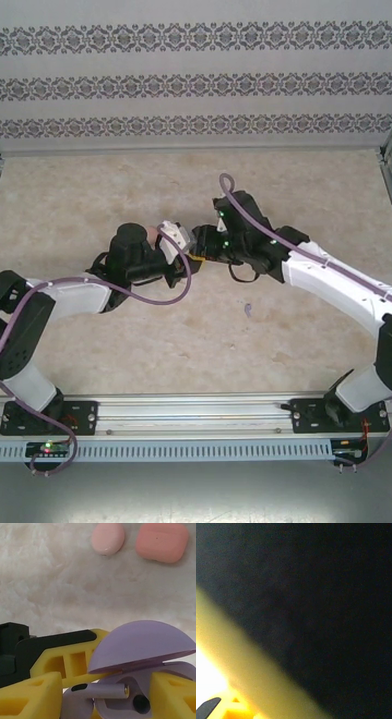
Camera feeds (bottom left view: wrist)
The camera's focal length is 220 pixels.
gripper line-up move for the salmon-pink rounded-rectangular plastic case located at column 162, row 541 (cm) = right: 6.5; up: 2.3
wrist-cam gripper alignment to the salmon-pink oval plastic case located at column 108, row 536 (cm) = right: 0.5; up: 2.0
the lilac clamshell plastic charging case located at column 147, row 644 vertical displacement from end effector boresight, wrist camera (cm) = up: 2.0
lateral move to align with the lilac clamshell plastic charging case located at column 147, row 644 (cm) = right: 1.5
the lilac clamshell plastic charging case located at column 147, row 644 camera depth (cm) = 8.4
